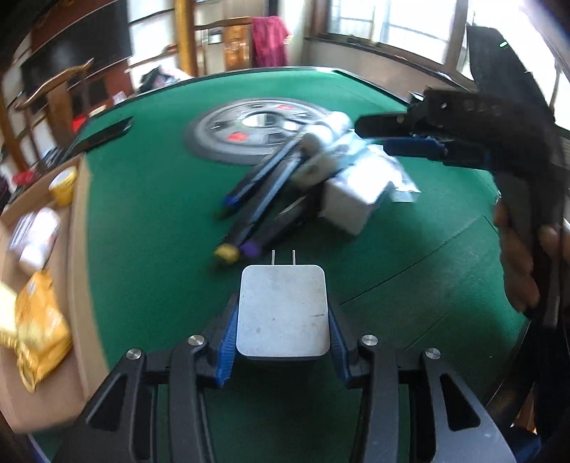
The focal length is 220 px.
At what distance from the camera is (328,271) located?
0.146 metres

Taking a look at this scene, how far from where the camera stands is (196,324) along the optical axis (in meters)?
0.121

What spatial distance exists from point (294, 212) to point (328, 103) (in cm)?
31.0

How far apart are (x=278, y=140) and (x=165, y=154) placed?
0.464 ft

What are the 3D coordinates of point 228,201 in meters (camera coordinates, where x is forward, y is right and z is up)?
(0.167, -0.043, 0.031)

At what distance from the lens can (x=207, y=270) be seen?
0.470ft

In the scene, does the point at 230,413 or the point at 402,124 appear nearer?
the point at 230,413

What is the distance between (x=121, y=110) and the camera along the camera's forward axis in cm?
37.9

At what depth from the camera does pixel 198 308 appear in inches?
5.00

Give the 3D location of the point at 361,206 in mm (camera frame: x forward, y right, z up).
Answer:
(142, 53, 24)

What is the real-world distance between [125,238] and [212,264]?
90 millimetres

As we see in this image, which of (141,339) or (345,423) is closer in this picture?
(345,423)

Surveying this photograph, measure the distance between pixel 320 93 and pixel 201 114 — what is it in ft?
0.821

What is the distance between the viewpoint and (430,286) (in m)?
0.139

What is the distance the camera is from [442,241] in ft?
0.543

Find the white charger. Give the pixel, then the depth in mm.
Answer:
[283, 310], 97 mm

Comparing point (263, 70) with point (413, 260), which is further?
point (263, 70)

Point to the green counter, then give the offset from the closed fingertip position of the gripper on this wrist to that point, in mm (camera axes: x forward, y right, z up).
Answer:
[149,213], offset (41, -121, 59)

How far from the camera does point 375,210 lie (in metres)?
0.182
